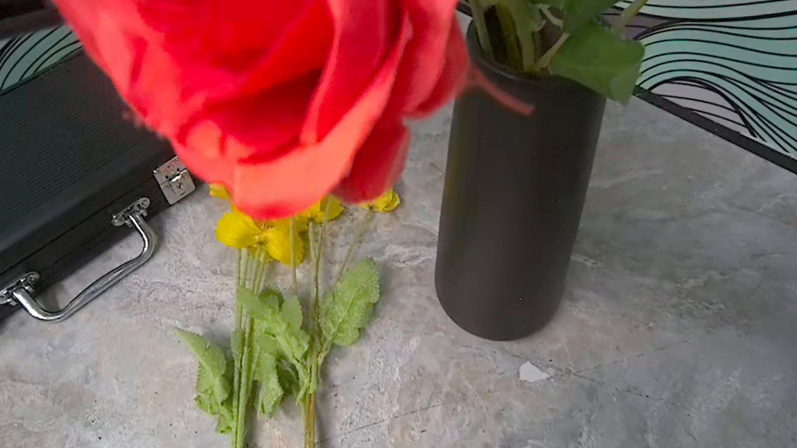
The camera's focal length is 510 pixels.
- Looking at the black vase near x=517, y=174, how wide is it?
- 8 centimetres
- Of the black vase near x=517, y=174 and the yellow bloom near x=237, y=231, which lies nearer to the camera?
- The black vase
